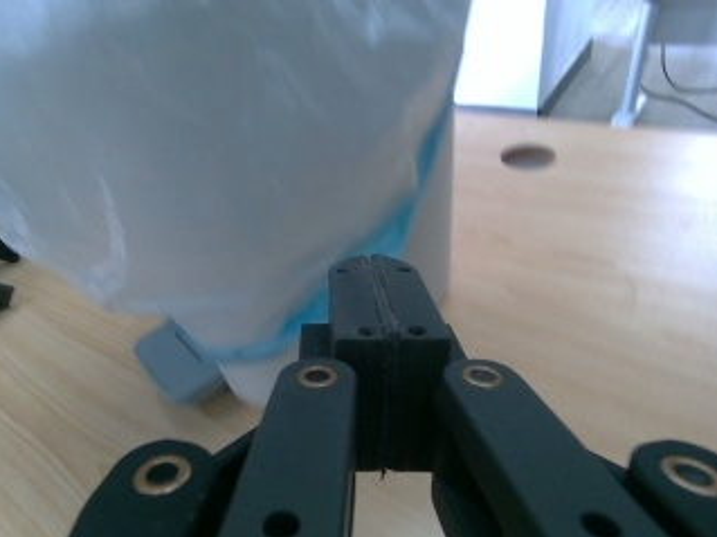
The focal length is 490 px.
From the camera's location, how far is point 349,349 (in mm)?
80

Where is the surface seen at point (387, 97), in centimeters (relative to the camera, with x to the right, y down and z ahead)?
(0.9, -5.7, 16.4)

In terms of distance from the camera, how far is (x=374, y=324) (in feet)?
0.28

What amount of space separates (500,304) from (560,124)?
0.899ft

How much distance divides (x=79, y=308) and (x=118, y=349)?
0.246ft

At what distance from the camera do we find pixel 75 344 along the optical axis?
0.35 metres

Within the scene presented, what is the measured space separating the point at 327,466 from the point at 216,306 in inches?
6.65

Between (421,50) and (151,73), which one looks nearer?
(151,73)

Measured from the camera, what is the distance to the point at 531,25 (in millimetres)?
1603

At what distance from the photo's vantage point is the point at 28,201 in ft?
0.51

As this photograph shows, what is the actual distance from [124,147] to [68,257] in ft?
0.23

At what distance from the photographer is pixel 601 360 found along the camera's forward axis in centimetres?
28.4

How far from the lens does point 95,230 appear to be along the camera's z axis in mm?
171

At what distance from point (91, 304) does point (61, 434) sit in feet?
0.42

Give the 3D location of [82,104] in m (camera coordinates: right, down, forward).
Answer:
(-0.079, -0.047, 0.134)

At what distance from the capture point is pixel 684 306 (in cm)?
30.5

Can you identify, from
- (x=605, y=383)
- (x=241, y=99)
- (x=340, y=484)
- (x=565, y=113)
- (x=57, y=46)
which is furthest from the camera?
(x=565, y=113)

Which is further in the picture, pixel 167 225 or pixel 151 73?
pixel 167 225

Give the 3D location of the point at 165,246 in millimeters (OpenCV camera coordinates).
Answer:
(-73, -8, 179)

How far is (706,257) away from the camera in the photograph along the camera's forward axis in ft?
1.09

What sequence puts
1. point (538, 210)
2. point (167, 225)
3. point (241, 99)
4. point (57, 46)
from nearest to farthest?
point (57, 46), point (241, 99), point (167, 225), point (538, 210)

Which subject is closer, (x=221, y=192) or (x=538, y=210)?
(x=221, y=192)

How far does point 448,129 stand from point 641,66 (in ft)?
5.75
